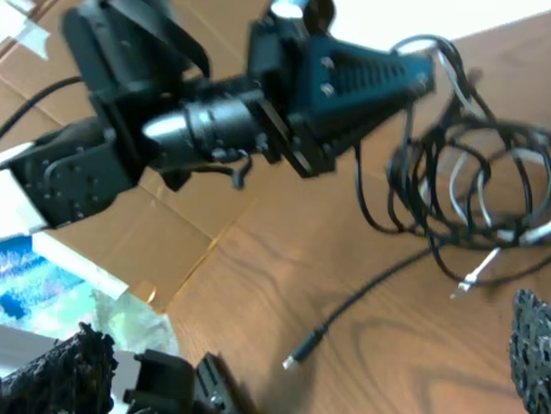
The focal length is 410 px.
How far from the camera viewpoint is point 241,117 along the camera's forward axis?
24.5 cm

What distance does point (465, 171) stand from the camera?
490 millimetres

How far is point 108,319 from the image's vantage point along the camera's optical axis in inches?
37.77

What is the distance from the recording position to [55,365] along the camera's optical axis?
8.1cm

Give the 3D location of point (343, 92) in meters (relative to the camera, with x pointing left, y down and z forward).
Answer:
(-0.040, -0.067, 0.236)

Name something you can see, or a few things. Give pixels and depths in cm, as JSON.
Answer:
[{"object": "loose plug", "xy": [296, 356], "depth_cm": 51.9}]

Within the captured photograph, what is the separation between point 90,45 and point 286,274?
0.49m

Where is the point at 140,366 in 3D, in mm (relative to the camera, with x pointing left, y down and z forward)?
(139, 165, 428)

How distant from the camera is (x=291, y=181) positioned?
91.8 centimetres

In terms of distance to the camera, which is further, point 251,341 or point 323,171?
point 251,341

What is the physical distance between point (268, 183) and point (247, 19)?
0.40 meters

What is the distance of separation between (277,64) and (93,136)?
0.445 ft

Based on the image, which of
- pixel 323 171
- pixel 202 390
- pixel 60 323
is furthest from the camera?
pixel 60 323

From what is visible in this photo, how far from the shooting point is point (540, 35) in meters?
0.57

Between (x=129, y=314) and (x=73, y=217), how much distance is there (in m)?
0.77

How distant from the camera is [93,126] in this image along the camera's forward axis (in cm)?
28.2

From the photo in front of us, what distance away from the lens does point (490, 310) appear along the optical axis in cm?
36.0

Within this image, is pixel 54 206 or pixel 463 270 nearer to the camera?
pixel 54 206
